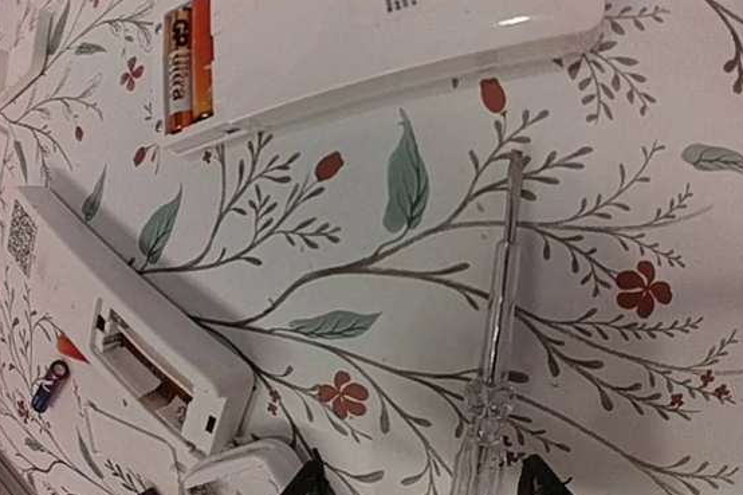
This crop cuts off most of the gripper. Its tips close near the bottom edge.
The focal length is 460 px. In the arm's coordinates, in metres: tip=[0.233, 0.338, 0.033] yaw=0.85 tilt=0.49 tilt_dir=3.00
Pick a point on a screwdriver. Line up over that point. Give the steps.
Screwdriver: at (478, 467)
Going straight down, the gripper lands at: (449, 429)
Gap right in the image: about 0.008 m
Gap up in the image: about -0.013 m
Image right, in the arm's axes = (cos(yaw), sin(yaw)) = (cos(0.85), sin(0.85)) = (0.660, 0.751)
Image up, in the arm's axes = (-sin(yaw), cos(yaw)) = (-0.751, 0.660)
Move = gap right * image right + gap up * image up = 0.008 * (0.660, 0.751) + (-0.013) * (-0.751, 0.660) = (0.015, -0.003) m
Target = tip + move = (0.233, 0.338) + (0.015, -0.003) = (0.248, 0.335) m
Length of the move = sqrt(0.015^2 + (-0.003)^2) = 0.015 m
Lined up already (within 0.02 m)? 0.015 < 0.02, so yes
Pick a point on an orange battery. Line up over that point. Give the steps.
Orange battery: at (201, 8)
Going straight down, the gripper lands at: (449, 429)
Gap right in the image: about -0.073 m
Gap up in the image: about 0.127 m
Image right, in the arm's axes = (cos(yaw), sin(yaw)) = (cos(0.85), sin(0.85)) = (0.660, 0.751)
Image up, in the arm's axes = (-sin(yaw), cos(yaw)) = (-0.751, 0.660)
Move = gap right * image right + gap up * image up = -0.073 * (0.660, 0.751) + 0.127 * (-0.751, 0.660) = (-0.144, 0.029) m
Target = tip + move = (0.233, 0.338) + (-0.144, 0.029) = (0.089, 0.367) m
Length of the move = sqrt((-0.144)^2 + 0.029^2) = 0.147 m
Lined up already (within 0.02 m)? 0.147 >= 0.02, so no
